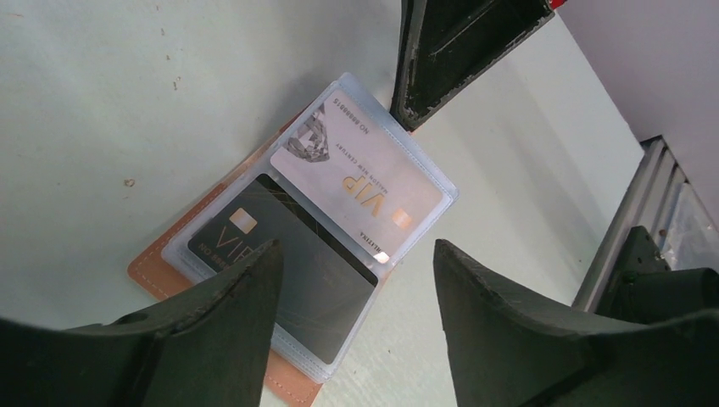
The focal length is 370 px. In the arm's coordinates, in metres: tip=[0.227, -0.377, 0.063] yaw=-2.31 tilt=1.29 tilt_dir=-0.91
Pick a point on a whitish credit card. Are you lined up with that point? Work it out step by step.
Whitish credit card: at (345, 164)
Spot straight below the gripper: (316, 265)
Gap right in the picture ~ 0.013 m
Gap up in the picture ~ 0.058 m
Picture right, in the arm's axes = (cos(yaw), sin(yaw)) = (cos(-2.31), sin(-2.31)) = (-0.674, -0.739)
Picture up, in the arm's axes = (-sin(yaw), cos(yaw)) = (0.739, -0.674)
Move = gap right * picture right + gap up * picture up = 0.013 * (-0.674, -0.739) + 0.058 * (0.739, -0.674) = (0.034, -0.049) m
Goal = tip + move = (0.227, -0.377) + (0.034, -0.049) = (0.261, -0.426) m
Distance to move = sqrt(0.034**2 + (-0.049)**2) = 0.060 m
Lined up (within 0.02 m)? 0.060 >= 0.02, so no
